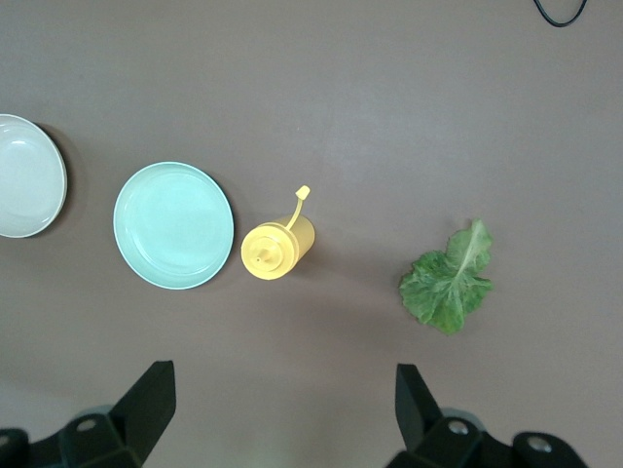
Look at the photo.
The left-right offset of the leaf @ (442, 290) with respect to the end effector is 200 mm to the right.
Projected onto the approach axis, the distance from the fingertips to the leaf @ (442, 290) comes to 373 mm.
